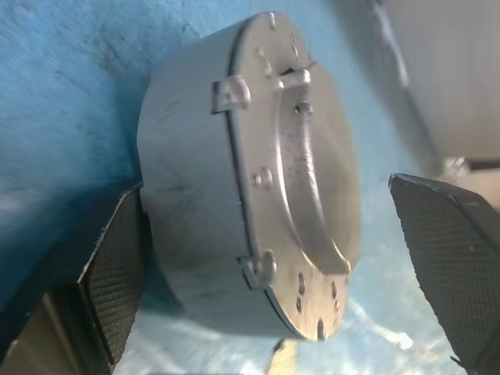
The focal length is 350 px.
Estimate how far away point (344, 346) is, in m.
0.18
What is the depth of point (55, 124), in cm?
8.0
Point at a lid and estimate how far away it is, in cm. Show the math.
Pixel: (296, 175)
Endpoints: (262, 14), (322, 338)
Size in pixels = √((322 − 262)² + (338 − 14)²) = 330 px
True size ≈ 8.6 cm
Depth = focal length × true size / size in pixels = 350 × 8.6 / 330 = 9.1 cm
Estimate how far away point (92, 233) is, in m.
0.07
